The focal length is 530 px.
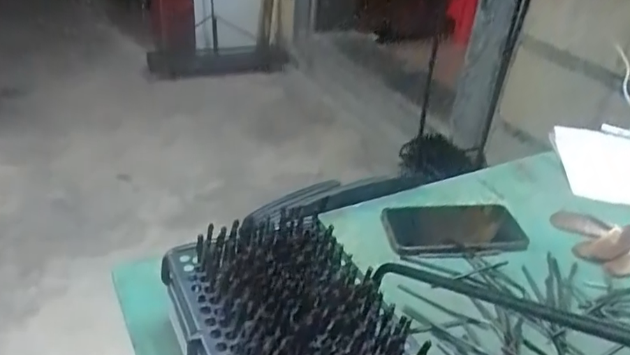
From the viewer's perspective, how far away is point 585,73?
126.0 cm

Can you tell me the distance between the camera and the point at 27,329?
127.1 cm

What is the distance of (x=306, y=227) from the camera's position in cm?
44.5

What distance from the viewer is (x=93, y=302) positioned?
4.159 feet

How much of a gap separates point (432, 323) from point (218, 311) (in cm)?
22.7

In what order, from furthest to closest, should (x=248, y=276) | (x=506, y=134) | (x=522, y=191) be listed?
(x=506, y=134) → (x=522, y=191) → (x=248, y=276)

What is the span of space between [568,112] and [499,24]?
32.9 centimetres

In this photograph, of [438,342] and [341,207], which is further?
[341,207]

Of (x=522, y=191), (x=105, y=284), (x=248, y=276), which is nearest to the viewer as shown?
(x=248, y=276)

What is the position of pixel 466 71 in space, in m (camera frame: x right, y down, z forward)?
(0.430, -0.301, 1.514)

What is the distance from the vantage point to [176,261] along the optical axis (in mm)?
434

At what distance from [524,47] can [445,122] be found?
29.5 centimetres

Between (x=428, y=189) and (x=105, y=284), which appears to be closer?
(x=428, y=189)

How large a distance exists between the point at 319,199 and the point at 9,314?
1.070m

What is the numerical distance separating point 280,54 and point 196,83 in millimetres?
940

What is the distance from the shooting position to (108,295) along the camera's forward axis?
126.6 centimetres

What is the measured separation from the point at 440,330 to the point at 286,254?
19.6cm

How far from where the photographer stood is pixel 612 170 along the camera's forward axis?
2.800ft

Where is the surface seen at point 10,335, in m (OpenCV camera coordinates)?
(-0.721, 0.373, 1.261)

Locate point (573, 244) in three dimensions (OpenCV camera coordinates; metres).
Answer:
(0.309, 0.081, 0.638)

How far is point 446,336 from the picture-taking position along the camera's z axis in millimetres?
505

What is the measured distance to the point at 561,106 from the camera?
1332 mm

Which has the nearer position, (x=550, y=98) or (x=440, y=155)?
(x=550, y=98)
